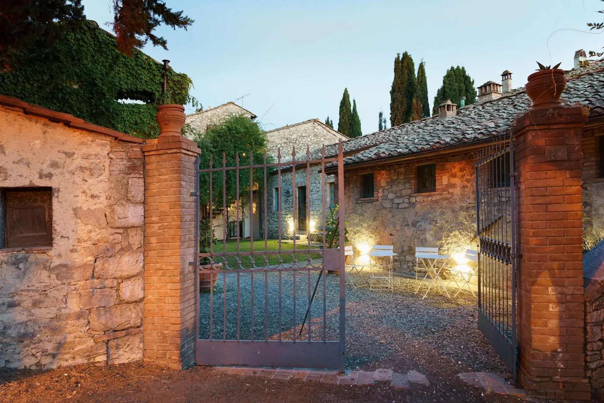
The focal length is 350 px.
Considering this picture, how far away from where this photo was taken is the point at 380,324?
5.11m

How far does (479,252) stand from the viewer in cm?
457

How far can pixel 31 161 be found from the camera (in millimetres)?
3201

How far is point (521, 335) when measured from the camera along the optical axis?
3119mm

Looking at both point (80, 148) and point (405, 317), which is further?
point (405, 317)

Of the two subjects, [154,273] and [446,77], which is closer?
[154,273]

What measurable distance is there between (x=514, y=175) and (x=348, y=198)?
7.93 m

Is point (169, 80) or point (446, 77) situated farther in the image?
point (446, 77)

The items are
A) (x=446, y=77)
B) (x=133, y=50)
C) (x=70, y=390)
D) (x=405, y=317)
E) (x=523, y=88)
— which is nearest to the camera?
(x=70, y=390)

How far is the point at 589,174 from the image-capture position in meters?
6.02

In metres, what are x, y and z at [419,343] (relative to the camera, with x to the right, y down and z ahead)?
(1.46, 1.76, 4.32)

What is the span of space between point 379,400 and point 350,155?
8951 mm

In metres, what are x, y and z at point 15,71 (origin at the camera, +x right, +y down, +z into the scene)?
(-5.05, -2.30, 6.14)

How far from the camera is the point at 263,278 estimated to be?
891 centimetres

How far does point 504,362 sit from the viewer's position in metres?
3.51

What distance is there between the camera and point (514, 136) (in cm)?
321

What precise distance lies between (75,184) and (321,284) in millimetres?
5773

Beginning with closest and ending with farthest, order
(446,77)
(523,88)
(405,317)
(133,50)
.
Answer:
(405,317)
(133,50)
(523,88)
(446,77)

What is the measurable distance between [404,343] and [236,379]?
7.20 feet

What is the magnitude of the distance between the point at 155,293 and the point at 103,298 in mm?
475

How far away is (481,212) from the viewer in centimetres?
755

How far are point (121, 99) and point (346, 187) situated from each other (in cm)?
666

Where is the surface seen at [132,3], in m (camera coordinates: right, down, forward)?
(-1.99, -2.32, 4.09)
